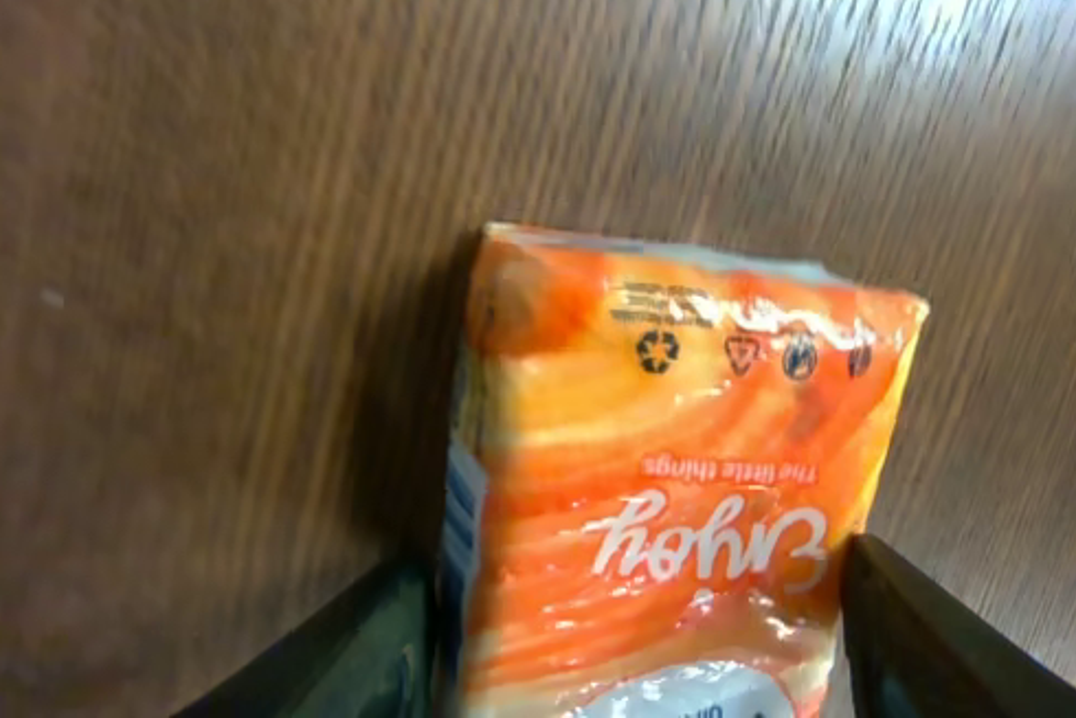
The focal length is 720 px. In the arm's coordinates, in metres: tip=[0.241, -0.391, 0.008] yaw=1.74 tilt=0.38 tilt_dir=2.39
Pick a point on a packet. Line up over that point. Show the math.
Packet: at (684, 369)
Where the gripper would land: (638, 576)
Offset right in the image ≈ 0.001 m
Offset up in the image ≈ 0.032 m
Image right, in the arm's axes = (cos(yaw), sin(yaw)) = (cos(1.74), sin(1.74)) = (-0.168, 0.986)
Image up, in the arm's axes = (-sin(yaw), cos(yaw)) = (-0.986, -0.168)
Move = offset right * image right + offset up * image up = 0.001 * (-0.168, 0.986) + 0.032 * (-0.986, -0.168) = (-0.032, -0.004) m
Goal = tip + move = (0.241, -0.391) + (-0.032, -0.004) = (0.209, -0.395) m
Distance to move = sqrt((-0.032)^2 + (-0.004)^2) = 0.032 m
Lined up before the move (within 0.02 m)? 0.032 >= 0.02, so no
